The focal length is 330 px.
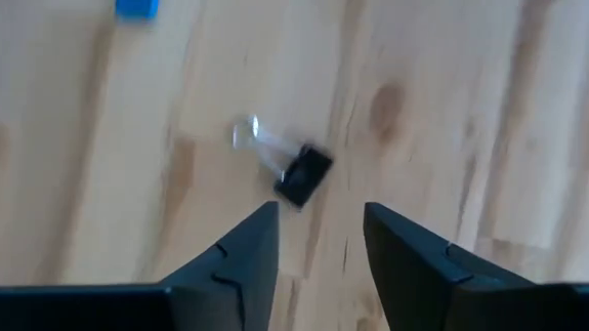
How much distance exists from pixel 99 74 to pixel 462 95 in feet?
0.661

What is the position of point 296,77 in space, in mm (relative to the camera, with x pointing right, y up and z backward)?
(1, 49, -183)

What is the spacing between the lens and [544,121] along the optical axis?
0.188 metres

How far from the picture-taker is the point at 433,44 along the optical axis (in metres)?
0.185

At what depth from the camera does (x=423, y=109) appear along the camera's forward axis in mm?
185

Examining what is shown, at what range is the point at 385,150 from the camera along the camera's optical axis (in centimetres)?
18.5

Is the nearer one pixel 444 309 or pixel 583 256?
pixel 444 309

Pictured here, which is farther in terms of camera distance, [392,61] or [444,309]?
[392,61]

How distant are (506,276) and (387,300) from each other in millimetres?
33

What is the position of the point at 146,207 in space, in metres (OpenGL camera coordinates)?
(-0.080, -0.023, -0.180)

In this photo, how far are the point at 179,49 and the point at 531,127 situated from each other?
203mm

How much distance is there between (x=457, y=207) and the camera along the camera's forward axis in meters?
0.187

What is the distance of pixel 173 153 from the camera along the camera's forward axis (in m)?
0.180

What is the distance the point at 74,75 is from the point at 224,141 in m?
0.090

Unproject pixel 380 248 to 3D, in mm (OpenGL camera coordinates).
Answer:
(23, -23, -91)

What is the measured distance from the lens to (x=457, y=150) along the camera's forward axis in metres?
0.186

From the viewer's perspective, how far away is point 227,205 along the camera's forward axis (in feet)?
0.596

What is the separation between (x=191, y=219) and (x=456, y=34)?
0.181 metres

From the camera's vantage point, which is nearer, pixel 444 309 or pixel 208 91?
pixel 444 309

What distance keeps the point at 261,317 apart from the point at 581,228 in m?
0.206

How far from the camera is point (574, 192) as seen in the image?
18.9 cm
